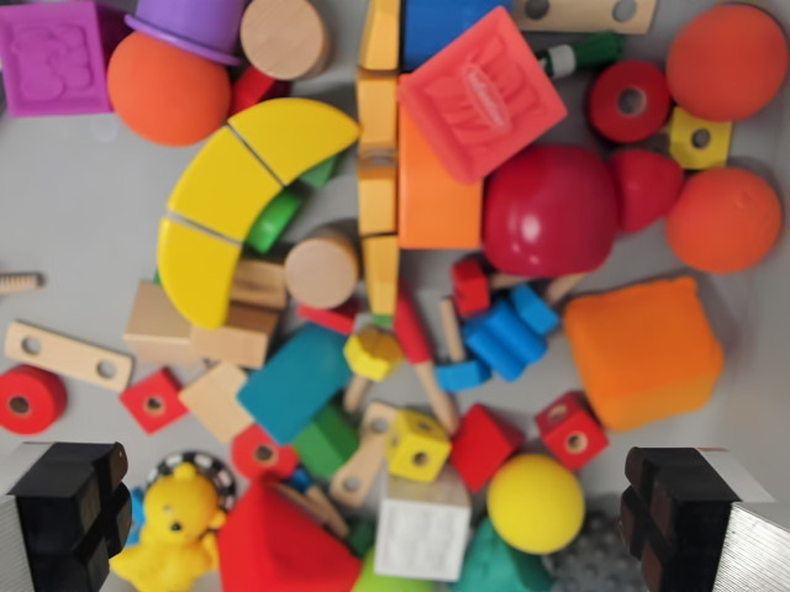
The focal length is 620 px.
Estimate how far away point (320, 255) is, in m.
0.36
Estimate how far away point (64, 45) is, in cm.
32.3
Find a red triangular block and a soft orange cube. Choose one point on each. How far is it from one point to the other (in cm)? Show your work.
Red triangular block: pixel (277, 543), depth ≈ 39.8 cm
Soft orange cube: pixel (642, 349), depth ≈ 37.9 cm
Gap across the image ≈ 25.6 cm
Depth gap = 39.8 - 37.9 = 1.9 cm
Straight-line distance = sqrt(gap across the image^2 + depth gap^2) = sqrt(25.6^2 + 1.9^2) = 25.7 cm
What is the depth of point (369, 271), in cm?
35.7
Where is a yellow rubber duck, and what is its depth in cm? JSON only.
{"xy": [172, 532], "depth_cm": 42.8}
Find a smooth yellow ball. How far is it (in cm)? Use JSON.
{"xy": [535, 501], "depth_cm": 39.7}
